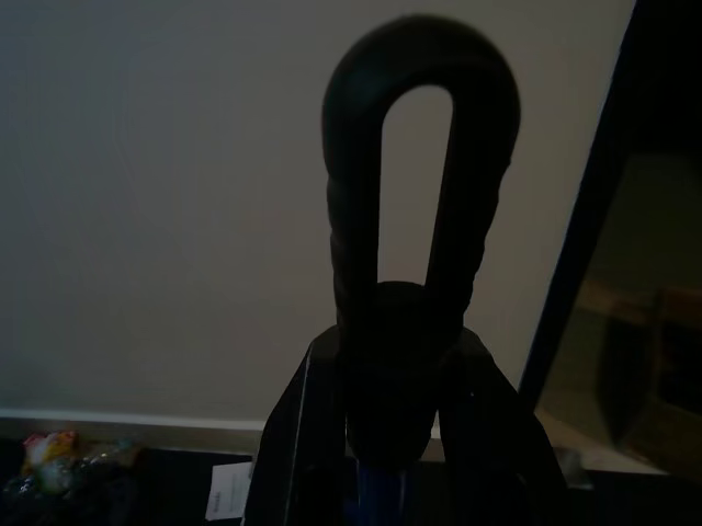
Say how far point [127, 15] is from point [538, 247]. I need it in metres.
approx. 0.472 m

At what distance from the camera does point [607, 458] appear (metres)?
approx. 0.830 m

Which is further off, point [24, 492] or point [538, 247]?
point [24, 492]

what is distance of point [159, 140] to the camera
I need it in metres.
approx. 0.462 m

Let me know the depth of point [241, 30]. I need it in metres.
approx. 0.383 m

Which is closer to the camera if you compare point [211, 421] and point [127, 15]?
point [127, 15]

